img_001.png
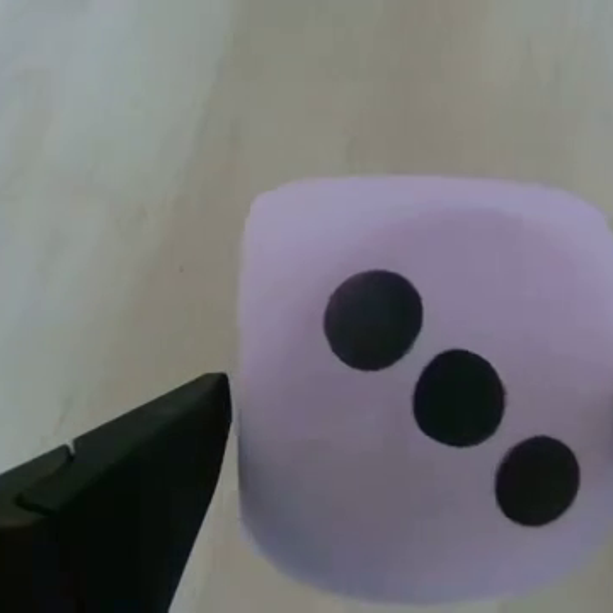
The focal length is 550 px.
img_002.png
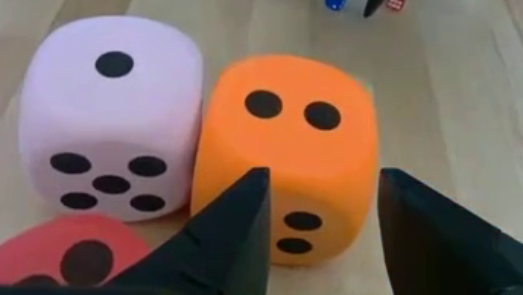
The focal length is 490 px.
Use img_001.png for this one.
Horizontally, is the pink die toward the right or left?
right

